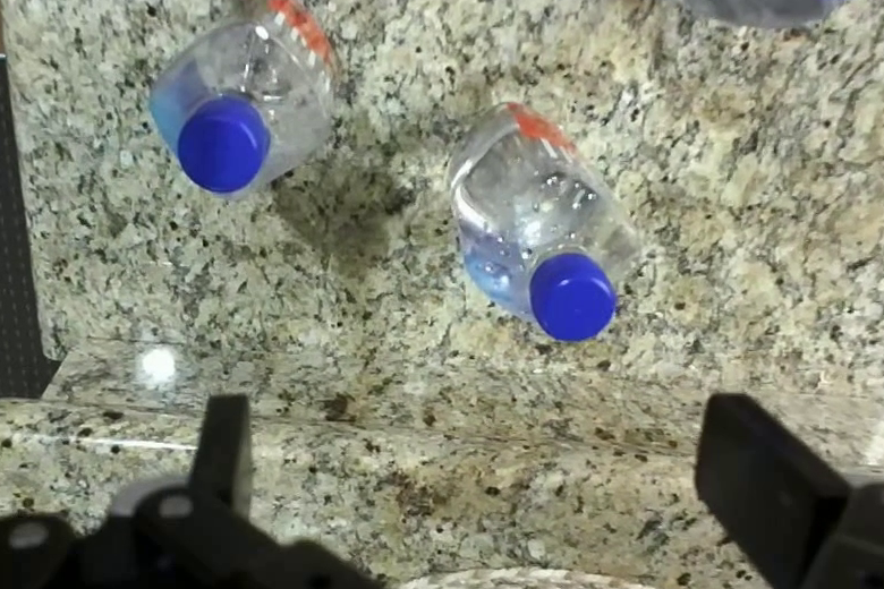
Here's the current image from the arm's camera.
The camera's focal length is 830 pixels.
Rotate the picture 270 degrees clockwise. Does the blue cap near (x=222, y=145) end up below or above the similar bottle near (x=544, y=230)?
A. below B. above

A.

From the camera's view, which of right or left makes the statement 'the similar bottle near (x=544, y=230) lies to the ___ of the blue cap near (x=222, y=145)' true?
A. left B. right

B.

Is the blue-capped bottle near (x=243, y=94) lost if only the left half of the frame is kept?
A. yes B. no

B.

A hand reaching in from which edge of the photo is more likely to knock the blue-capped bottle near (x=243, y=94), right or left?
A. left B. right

A.

